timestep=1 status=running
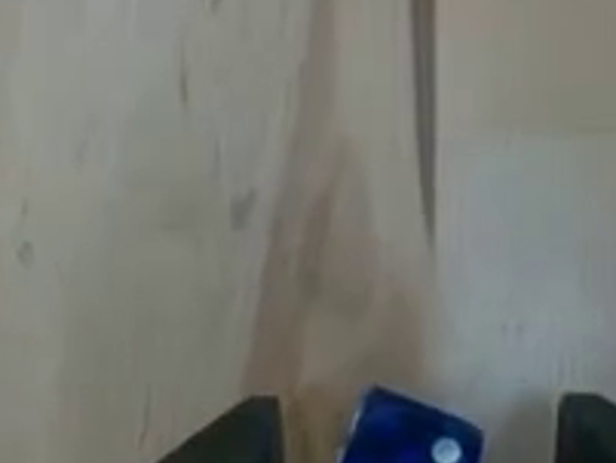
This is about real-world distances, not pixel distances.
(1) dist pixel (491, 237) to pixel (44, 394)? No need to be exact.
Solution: 6 centimetres
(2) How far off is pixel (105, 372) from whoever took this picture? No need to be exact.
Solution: 12 centimetres
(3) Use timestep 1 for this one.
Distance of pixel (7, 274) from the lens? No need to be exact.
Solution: 12 centimetres
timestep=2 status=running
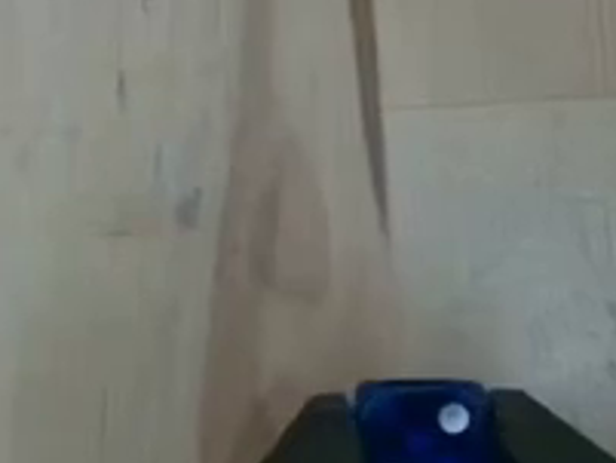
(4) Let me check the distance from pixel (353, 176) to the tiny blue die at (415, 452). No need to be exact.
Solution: 3 centimetres
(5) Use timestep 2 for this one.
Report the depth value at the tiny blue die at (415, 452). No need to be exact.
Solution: 10 centimetres
